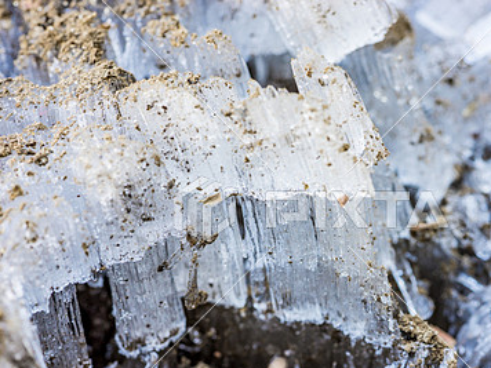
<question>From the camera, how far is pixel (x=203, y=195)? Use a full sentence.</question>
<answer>The camera is separated from pixel (x=203, y=195) by 18.9 cm.</answer>
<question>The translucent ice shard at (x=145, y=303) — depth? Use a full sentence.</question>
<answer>From where the picture was taken, the translucent ice shard at (x=145, y=303) is about 19.9 cm away.</answer>
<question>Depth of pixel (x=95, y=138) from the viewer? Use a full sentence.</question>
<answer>From where the picture was taken, pixel (x=95, y=138) is about 18.3 cm away.</answer>
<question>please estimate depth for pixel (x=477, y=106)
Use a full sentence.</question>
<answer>The distance between the lens and pixel (x=477, y=106) is 26.4 cm.</answer>
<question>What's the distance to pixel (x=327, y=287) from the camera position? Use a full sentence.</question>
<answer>Pixel (x=327, y=287) has a depth from the camera of 20.0 cm.</answer>
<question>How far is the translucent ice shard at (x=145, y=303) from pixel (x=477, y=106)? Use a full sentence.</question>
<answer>Between the translucent ice shard at (x=145, y=303) and pixel (x=477, y=106), the distance is 12.2 cm.</answer>
